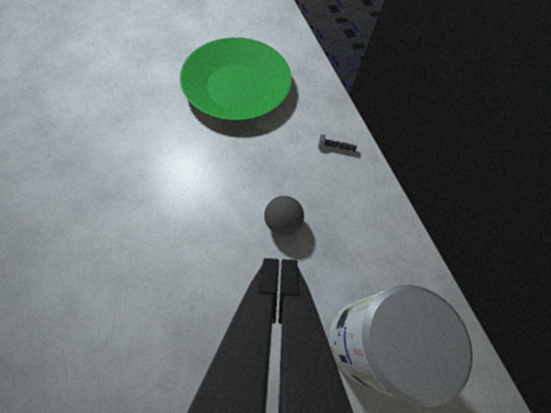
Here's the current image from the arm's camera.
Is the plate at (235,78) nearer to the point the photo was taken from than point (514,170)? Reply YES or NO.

YES

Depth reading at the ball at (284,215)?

11.9 inches

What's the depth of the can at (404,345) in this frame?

7.7 inches

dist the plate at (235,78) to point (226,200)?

7.3 inches

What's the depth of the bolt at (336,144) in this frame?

14.9 inches

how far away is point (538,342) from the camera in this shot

26.0 inches

